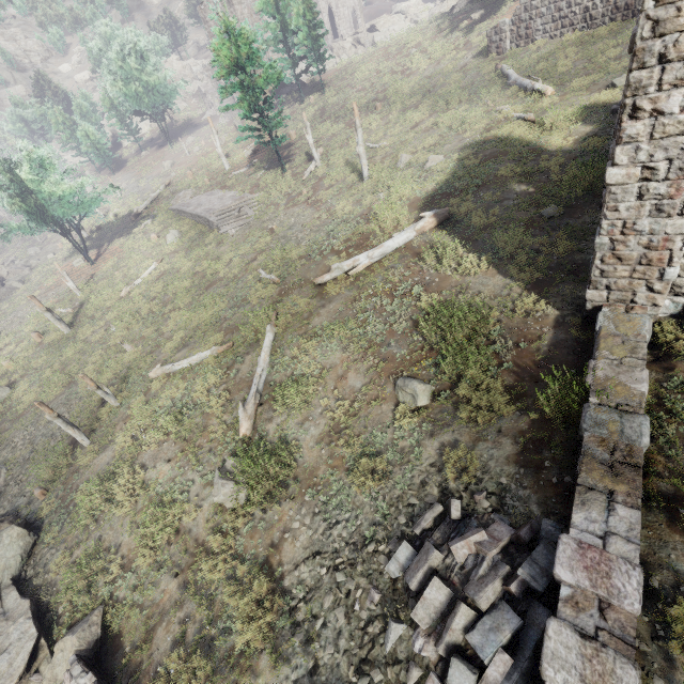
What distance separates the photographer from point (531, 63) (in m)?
19.5

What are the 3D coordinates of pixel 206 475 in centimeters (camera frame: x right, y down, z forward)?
(-381, 375, 965)

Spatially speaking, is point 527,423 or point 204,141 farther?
point 204,141

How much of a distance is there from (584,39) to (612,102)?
27.1ft

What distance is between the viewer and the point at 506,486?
6.33m

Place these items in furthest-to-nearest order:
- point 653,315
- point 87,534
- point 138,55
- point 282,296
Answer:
point 138,55 > point 282,296 > point 87,534 > point 653,315

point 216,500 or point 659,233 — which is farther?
point 216,500

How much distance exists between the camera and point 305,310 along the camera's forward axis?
12.7 meters

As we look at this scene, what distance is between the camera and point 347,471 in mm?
8117

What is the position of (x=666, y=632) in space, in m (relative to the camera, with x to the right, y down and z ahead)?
(4.02, 3.60, 4.24)

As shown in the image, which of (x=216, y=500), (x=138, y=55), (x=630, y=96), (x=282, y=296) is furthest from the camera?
(x=138, y=55)

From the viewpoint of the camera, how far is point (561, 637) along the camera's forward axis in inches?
161

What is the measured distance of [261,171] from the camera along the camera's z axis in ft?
96.5

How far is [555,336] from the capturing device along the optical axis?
8344mm

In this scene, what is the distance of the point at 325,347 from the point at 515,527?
23.0 ft

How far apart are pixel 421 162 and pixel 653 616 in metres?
17.8

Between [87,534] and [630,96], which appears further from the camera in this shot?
[87,534]

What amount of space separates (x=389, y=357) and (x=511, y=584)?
5.90m

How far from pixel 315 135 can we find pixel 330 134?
2126 mm

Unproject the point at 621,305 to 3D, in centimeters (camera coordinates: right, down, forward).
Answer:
(605, -80, 741)

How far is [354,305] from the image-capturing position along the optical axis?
38.9 feet

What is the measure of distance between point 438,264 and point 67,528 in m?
14.1

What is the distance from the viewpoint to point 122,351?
57.7 ft
